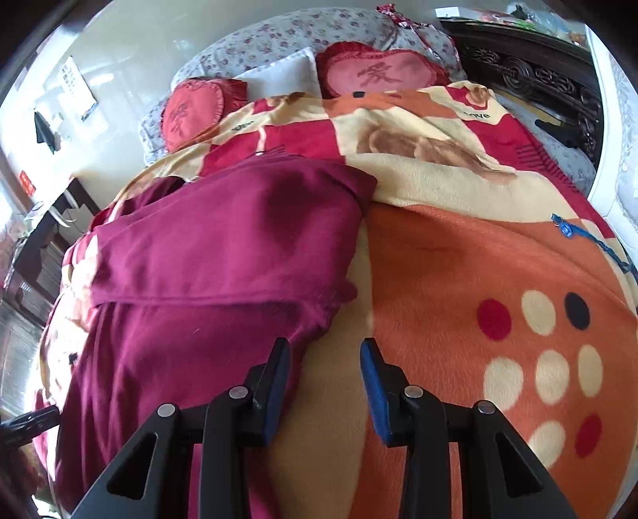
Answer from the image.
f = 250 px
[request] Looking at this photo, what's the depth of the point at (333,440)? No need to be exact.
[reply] 13 centimeters
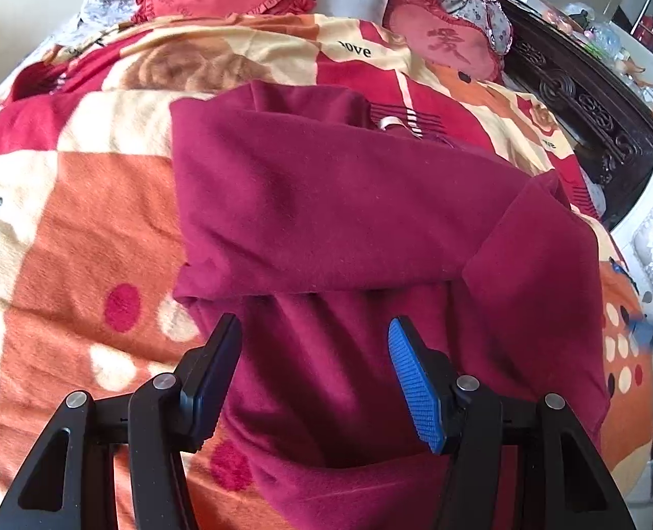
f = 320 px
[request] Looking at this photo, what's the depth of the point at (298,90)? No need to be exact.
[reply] 24 centimeters
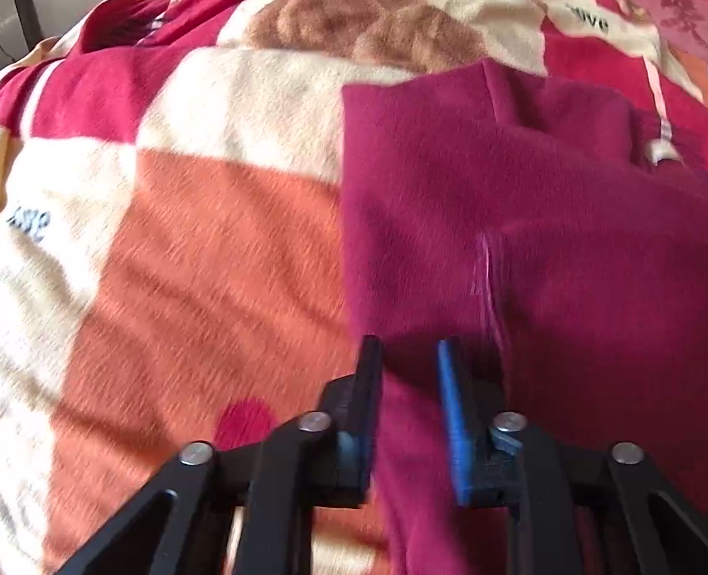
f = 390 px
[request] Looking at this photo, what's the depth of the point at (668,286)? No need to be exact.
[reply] 12 centimeters
